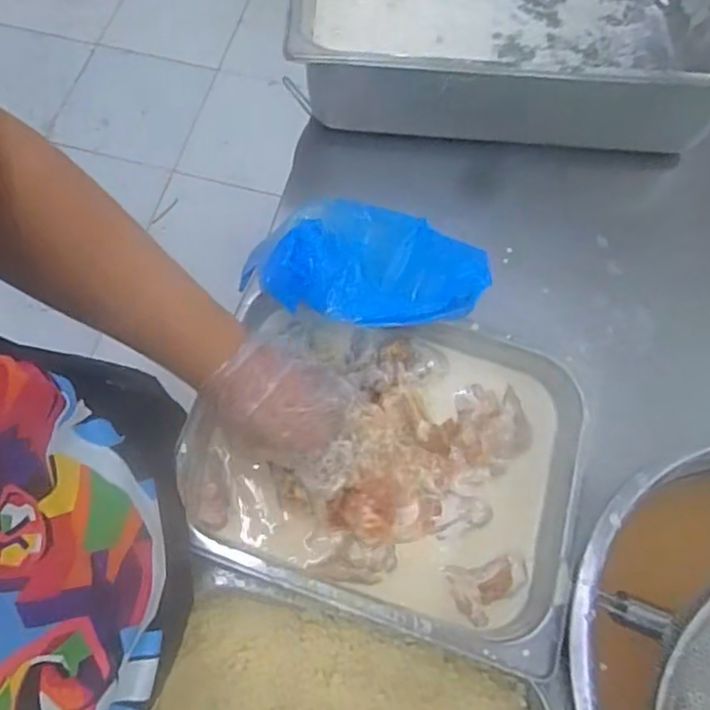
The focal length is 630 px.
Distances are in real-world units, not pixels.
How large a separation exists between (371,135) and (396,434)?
40.8 centimetres

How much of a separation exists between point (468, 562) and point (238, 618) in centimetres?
19.6

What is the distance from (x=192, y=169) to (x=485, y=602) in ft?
4.984

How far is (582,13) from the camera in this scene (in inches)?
34.55

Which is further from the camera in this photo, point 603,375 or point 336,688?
point 603,375

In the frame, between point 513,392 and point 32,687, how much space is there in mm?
449

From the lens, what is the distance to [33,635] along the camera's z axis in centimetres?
26.6

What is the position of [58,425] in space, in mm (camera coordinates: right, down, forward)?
(-155, 37, 317)

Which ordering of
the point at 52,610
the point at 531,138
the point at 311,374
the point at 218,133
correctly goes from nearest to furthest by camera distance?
the point at 52,610
the point at 311,374
the point at 531,138
the point at 218,133

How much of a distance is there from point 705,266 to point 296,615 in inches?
23.58

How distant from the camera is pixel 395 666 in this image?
526 millimetres

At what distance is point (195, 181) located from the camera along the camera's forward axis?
1731 mm

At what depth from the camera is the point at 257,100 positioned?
70.71 inches

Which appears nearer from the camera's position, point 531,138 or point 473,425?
point 473,425

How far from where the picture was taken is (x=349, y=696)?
0.515 m

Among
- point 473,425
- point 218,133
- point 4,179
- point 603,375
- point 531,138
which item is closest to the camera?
point 4,179

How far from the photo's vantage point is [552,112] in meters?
0.717

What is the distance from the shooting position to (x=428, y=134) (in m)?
0.765

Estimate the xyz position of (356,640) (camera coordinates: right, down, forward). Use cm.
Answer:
(-0.1, 23.0, 52.5)

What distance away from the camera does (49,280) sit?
0.400m

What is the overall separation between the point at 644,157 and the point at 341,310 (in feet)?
1.645

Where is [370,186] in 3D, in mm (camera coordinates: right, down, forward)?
(18, -226, 834)

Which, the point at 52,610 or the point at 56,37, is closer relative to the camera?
the point at 52,610
